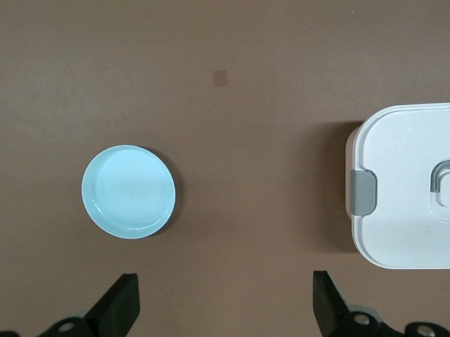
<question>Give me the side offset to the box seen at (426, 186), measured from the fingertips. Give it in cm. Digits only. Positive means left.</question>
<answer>-26.0</answer>
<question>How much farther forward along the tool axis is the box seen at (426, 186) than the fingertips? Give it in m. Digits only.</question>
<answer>0.245</answer>
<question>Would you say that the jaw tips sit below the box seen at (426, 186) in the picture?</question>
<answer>yes</answer>
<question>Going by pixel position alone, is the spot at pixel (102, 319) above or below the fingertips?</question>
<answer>below</answer>
